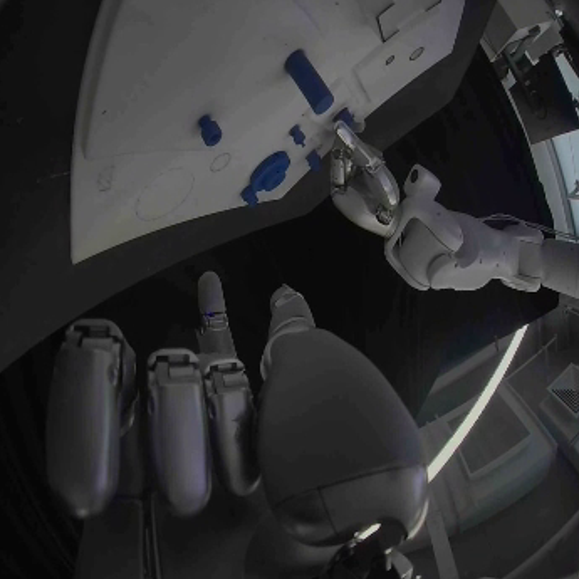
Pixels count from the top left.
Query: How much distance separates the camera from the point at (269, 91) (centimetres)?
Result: around 14.9 centimetres
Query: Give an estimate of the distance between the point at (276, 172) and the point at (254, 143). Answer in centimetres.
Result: around 6.6 centimetres
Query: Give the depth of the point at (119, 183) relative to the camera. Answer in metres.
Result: around 0.135 metres
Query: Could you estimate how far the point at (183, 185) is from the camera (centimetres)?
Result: around 20.2 centimetres
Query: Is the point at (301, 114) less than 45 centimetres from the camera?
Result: yes
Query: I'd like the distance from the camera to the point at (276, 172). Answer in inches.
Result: around 11.3 inches
